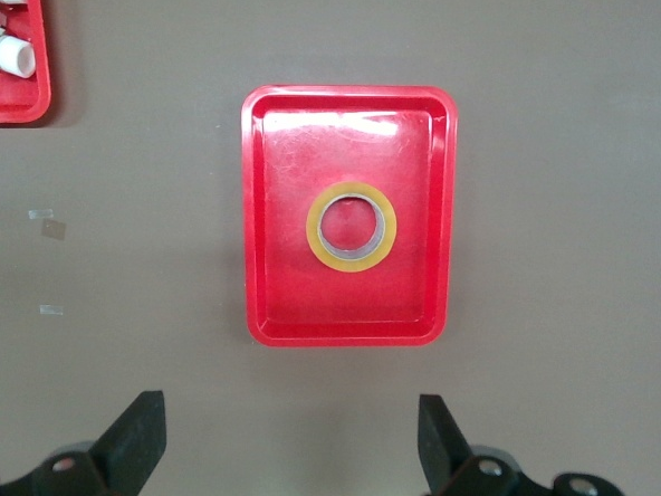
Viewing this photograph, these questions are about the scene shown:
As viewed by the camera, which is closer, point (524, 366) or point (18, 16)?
point (18, 16)

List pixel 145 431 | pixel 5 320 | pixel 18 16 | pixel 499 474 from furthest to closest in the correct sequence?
pixel 5 320, pixel 18 16, pixel 145 431, pixel 499 474

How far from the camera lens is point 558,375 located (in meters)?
0.630

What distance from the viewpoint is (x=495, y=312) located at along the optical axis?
1.993ft

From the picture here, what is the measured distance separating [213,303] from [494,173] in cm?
41.3

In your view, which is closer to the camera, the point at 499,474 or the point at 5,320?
the point at 499,474

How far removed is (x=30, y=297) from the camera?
575 mm

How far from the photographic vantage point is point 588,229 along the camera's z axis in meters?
0.591

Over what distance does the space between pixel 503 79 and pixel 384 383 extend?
438 mm

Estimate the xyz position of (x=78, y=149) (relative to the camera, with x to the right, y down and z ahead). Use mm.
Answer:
(-321, -126, 542)

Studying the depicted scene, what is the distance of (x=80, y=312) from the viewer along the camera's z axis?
58.2 cm

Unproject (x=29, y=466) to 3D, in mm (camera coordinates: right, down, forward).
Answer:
(-439, 319, 619)

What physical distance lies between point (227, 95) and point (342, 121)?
14.8cm

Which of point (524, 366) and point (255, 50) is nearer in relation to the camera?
point (255, 50)

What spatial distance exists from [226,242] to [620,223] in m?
0.536

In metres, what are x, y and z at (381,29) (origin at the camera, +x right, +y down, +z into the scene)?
(0.063, -0.270, 0.532)

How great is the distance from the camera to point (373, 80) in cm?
54.3

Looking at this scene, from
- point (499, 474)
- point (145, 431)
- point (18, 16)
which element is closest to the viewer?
point (499, 474)

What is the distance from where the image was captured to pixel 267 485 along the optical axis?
0.643 m

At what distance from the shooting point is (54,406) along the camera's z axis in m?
0.604

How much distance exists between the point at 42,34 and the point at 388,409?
654 mm

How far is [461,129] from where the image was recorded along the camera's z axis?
1.833 feet

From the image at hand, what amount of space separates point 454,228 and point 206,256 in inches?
13.22
